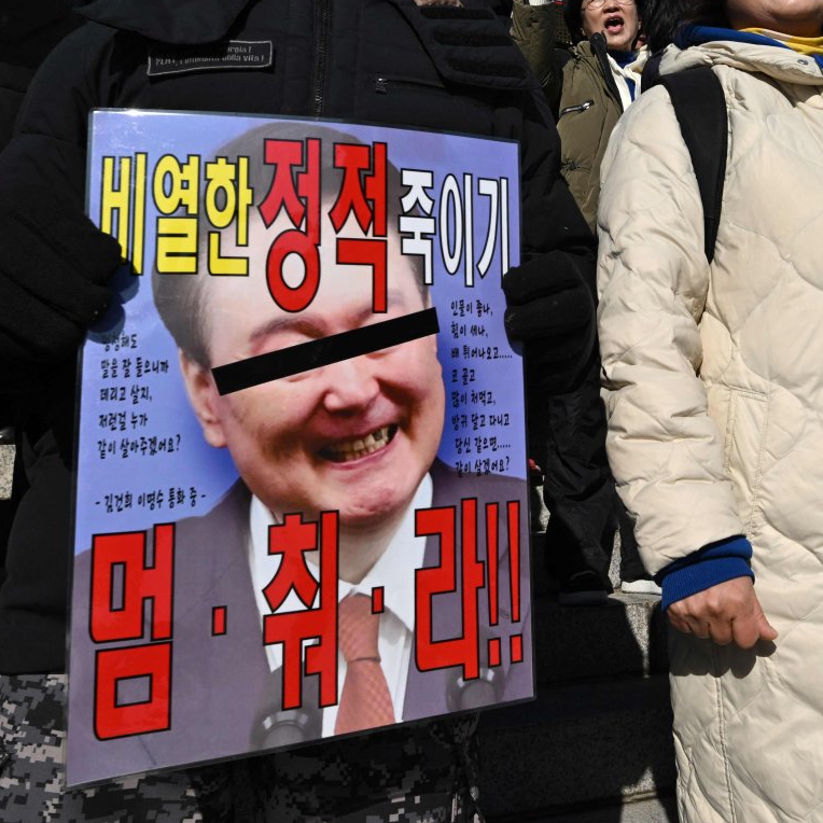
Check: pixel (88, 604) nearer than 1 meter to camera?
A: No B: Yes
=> B: Yes
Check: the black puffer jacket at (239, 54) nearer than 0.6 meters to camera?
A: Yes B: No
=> B: No
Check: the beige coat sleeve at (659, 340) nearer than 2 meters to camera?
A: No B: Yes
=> B: Yes
